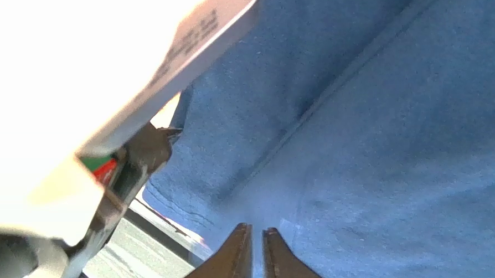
Projected onto the approach axis, the distance from the fingertips to the navy cloth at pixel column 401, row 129 comes to 0.035 metres.
The side-to-side move that centers the gripper on the navy cloth is 0.062 metres to the right.
